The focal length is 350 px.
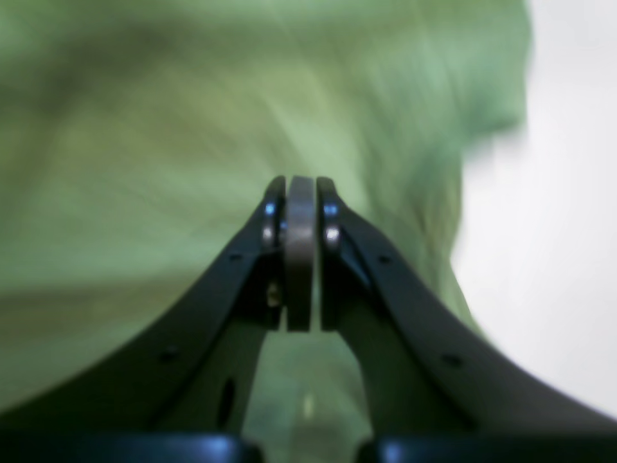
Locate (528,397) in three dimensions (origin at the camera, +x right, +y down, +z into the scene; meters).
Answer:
(0.031, 0.024, 0.050)

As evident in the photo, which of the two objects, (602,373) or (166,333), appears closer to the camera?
(166,333)

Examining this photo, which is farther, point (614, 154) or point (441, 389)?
point (614, 154)

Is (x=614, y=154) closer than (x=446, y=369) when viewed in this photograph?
No

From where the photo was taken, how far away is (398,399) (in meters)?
0.066

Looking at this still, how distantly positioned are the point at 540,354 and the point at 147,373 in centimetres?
16.8

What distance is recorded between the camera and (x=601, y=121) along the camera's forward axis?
0.535 feet

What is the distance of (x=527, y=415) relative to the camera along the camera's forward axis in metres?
0.047

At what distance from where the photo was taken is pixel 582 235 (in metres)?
0.161

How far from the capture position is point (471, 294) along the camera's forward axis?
0.512 feet

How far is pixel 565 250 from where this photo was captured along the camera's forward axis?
0.525 ft

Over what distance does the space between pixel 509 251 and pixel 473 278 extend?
0.069 ft

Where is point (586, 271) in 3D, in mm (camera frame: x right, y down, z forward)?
(127, 18, 160)

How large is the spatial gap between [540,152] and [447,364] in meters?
0.148

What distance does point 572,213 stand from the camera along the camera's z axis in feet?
0.528

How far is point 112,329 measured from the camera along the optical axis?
0.141m

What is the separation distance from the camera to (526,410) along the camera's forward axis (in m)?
0.048

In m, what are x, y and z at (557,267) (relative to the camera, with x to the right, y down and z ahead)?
(0.113, 0.016, 0.159)

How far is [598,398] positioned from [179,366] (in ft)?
0.632

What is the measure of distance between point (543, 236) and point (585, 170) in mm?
37

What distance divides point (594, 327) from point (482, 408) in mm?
156
